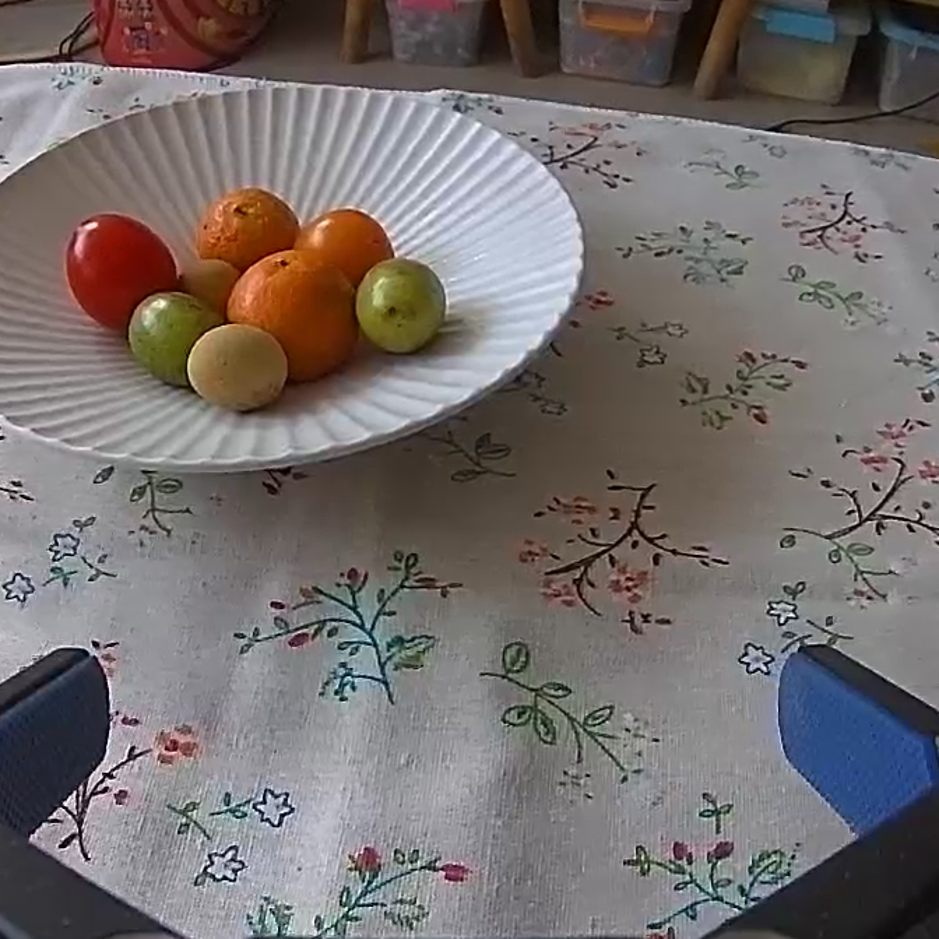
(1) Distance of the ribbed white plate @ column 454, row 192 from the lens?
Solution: Somewhere near 0.368 meters.
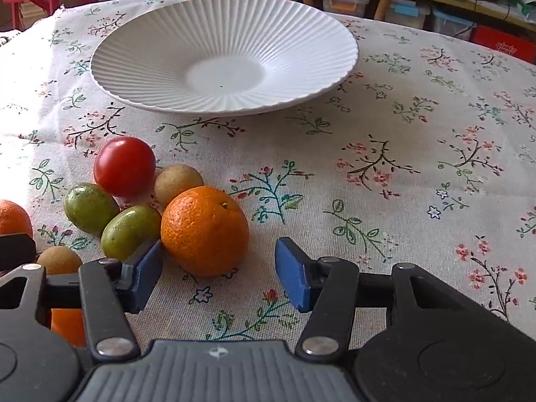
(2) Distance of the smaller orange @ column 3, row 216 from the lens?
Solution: Somewhere near 0.166 meters.
